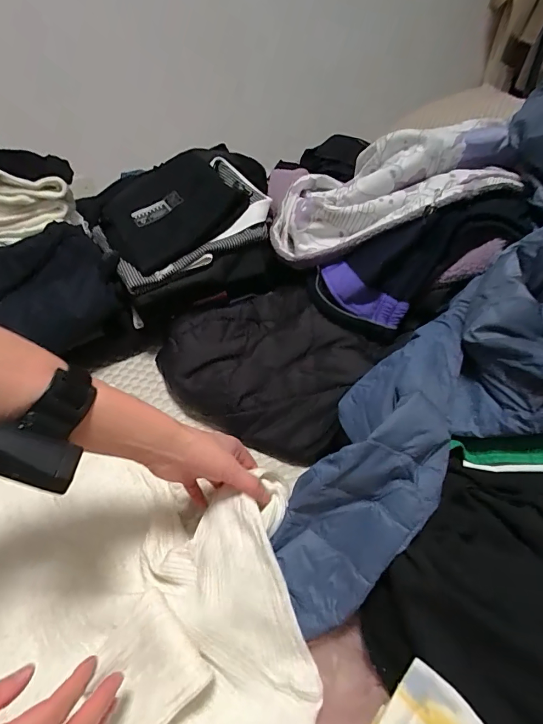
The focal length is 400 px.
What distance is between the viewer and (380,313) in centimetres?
54.5

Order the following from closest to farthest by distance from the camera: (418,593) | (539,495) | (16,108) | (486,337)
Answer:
1. (418,593)
2. (539,495)
3. (486,337)
4. (16,108)

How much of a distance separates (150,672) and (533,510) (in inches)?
14.42

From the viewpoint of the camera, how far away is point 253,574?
1.206 ft

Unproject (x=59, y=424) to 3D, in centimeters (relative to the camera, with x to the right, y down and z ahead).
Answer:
(-16.5, 4.9, 30.9)

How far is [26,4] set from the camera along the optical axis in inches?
17.50

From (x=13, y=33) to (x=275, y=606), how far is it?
2.396ft

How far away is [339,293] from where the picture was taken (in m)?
0.549

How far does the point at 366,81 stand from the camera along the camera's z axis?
2.994 feet

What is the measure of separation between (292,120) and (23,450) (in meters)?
1.163

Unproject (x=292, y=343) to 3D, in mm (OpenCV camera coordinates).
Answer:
(29, -27, 567)

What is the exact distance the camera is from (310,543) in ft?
1.226

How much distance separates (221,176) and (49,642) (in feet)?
2.385

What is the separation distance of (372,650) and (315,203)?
0.553 metres

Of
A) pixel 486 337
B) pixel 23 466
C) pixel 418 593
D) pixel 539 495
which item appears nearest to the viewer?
pixel 23 466

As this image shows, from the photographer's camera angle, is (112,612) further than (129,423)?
Yes

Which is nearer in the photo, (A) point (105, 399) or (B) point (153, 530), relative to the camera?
(A) point (105, 399)

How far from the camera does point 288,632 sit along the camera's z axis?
14.03 inches

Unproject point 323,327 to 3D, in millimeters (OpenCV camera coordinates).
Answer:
(74, -49, 563)

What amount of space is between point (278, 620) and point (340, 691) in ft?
0.260

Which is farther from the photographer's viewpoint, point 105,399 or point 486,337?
point 486,337

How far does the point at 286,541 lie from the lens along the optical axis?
14.98 inches

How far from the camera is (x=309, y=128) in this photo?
114.9 cm
